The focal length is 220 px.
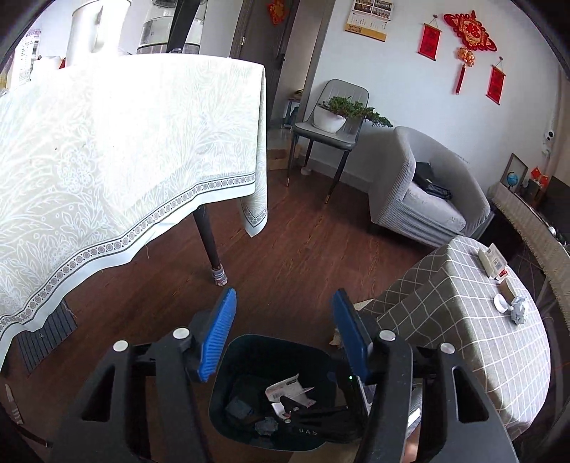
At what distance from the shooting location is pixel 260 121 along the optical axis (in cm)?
42.1

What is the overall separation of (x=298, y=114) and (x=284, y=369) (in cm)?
177.0

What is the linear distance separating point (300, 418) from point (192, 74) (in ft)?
1.50

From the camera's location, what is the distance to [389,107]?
128.9cm

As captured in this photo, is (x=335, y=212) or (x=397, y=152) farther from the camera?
(x=335, y=212)

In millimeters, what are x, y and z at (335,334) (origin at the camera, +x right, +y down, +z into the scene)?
(188, 355, 720)

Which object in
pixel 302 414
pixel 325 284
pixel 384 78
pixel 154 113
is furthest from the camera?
pixel 384 78

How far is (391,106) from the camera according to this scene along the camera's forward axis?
4.200 ft

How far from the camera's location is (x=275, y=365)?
48.7 centimetres

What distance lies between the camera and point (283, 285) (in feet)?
2.82

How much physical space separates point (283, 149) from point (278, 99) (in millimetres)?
1183

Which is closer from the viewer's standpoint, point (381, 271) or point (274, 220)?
point (381, 271)

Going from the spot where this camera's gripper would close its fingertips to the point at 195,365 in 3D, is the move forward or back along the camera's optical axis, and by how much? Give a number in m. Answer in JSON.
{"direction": "back", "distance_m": 0.063}

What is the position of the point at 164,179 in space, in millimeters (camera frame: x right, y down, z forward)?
(-179, -85, 288)

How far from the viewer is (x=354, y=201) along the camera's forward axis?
1.56 m

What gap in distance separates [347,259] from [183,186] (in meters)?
0.89

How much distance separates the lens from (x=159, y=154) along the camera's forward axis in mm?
258

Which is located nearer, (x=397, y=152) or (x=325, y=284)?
(x=325, y=284)

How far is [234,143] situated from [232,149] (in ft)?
0.04

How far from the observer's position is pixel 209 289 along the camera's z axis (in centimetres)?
77.0

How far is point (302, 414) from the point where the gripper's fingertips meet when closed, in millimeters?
175

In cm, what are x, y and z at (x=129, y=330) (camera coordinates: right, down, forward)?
(-51.5, 31.6, 55.0)

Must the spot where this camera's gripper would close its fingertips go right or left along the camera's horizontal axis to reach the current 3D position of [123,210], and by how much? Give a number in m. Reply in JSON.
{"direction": "left", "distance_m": 0.211}

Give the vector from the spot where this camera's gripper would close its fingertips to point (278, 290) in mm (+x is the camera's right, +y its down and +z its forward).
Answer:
(-19, 177, 704)

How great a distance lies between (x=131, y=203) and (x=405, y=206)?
1172 mm

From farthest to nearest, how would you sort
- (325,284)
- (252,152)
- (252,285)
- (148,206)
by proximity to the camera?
(325,284), (252,285), (252,152), (148,206)

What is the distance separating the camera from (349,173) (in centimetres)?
169.1
